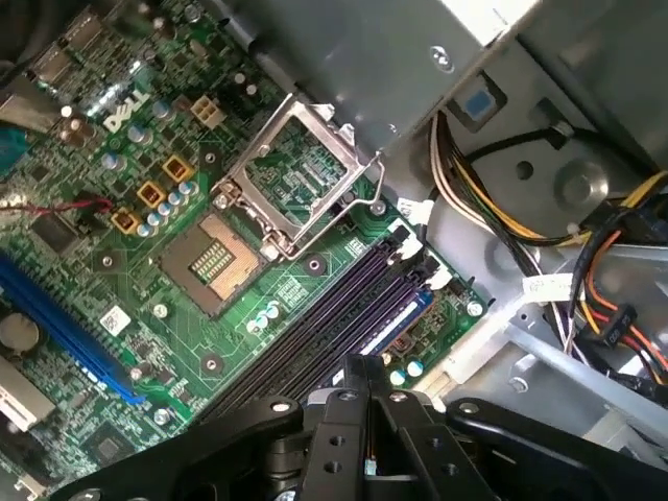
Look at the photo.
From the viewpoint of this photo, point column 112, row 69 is 20 centimetres away.
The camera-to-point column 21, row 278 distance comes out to 20 centimetres.
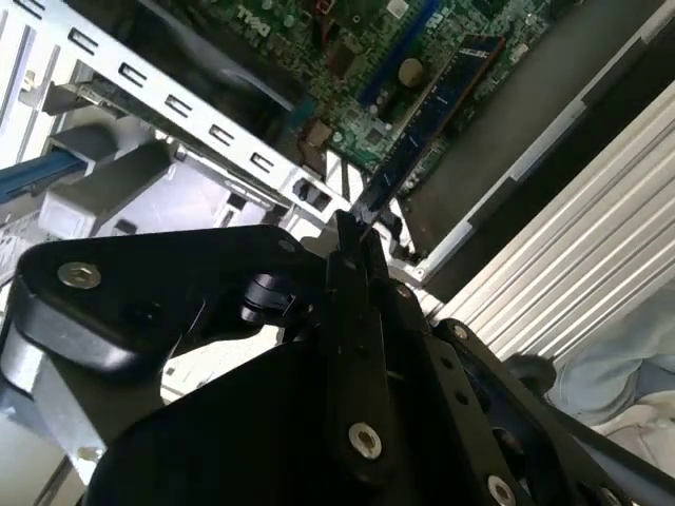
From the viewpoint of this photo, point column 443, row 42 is 32 centimetres away.
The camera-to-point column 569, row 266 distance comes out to 43 centimetres.
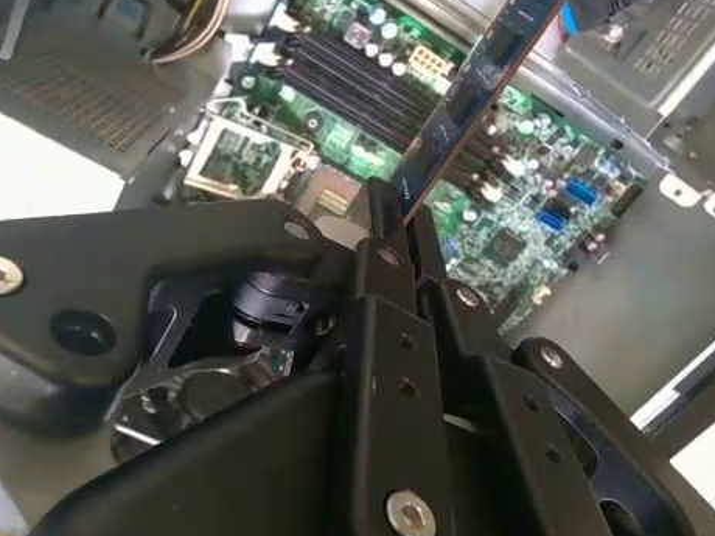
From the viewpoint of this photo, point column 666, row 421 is 27 centimetres away.
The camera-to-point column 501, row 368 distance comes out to 9 centimetres.
